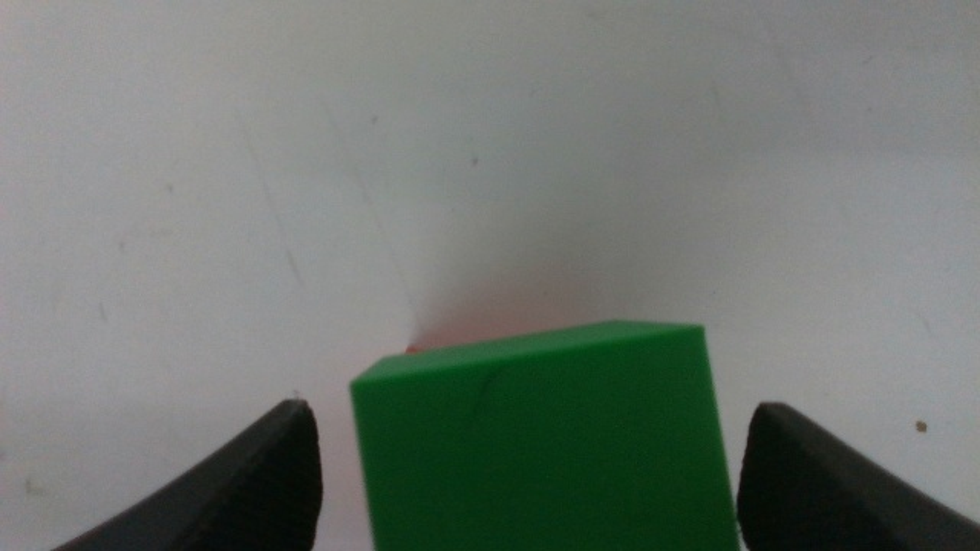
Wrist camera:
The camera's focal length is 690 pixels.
Query: Shift needed to aim at the green cube near x=536, y=446, excluding any forward motion? Answer in millimeters. Format: JSON Positive means right and up.
Result: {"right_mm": 0, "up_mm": 11}
